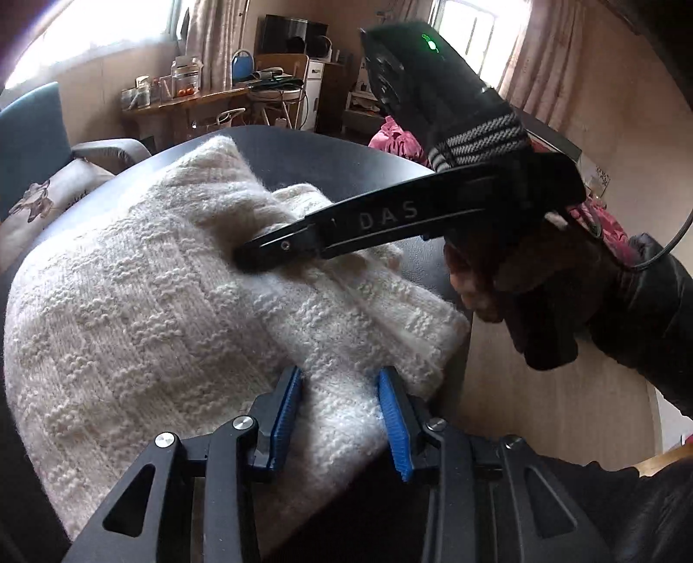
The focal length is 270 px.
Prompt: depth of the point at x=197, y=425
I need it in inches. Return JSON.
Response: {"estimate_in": 3.3}

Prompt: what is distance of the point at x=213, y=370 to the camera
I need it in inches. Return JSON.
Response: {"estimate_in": 3.8}

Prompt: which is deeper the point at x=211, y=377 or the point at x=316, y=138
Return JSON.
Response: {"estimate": "point at x=316, y=138"}

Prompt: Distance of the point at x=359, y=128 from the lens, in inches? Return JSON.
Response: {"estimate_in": 83.4}

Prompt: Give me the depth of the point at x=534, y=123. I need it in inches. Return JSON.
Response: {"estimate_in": 65.8}

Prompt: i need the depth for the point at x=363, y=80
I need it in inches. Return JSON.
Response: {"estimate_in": 74.7}

